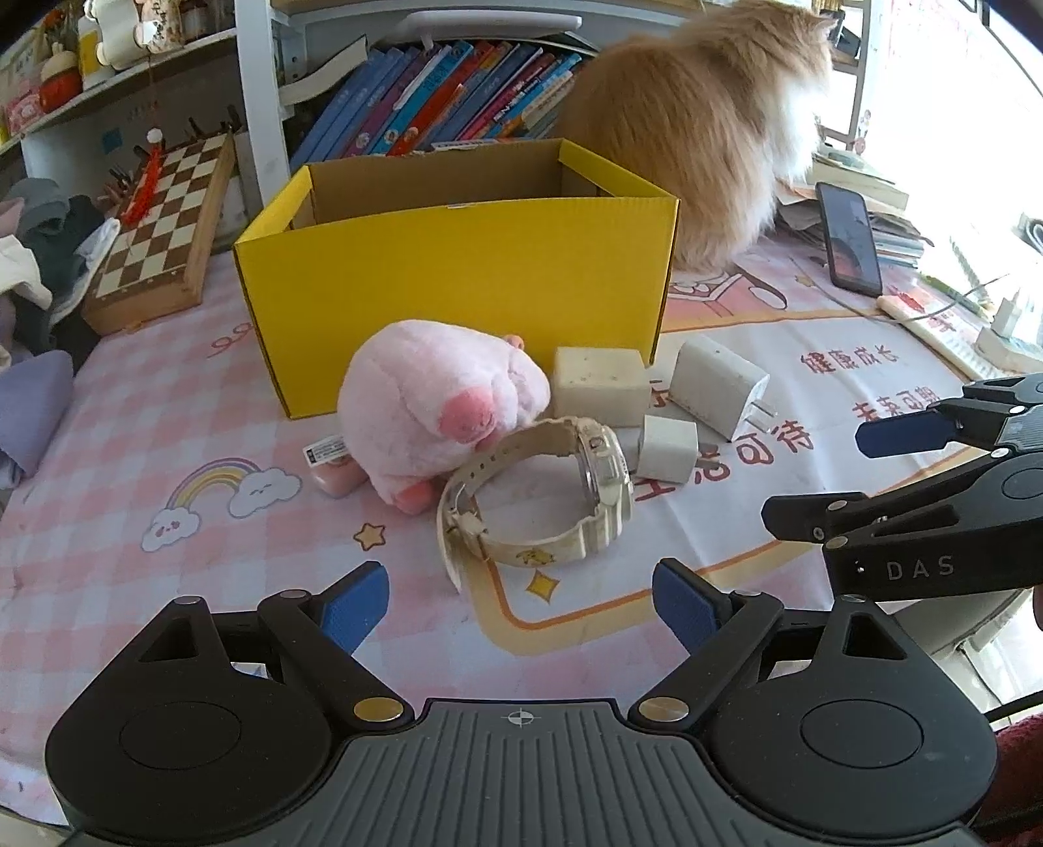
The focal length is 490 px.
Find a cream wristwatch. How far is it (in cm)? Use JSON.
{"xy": [585, 439], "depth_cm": 20.5}
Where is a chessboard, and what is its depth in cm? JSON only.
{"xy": [154, 272], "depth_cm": 35.9}
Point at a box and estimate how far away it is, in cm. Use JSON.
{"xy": [541, 242], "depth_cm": 23.2}
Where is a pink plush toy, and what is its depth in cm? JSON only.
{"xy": [429, 392], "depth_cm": 18.1}
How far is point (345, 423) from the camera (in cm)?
20.1
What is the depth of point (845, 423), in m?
0.284
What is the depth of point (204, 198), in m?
0.399
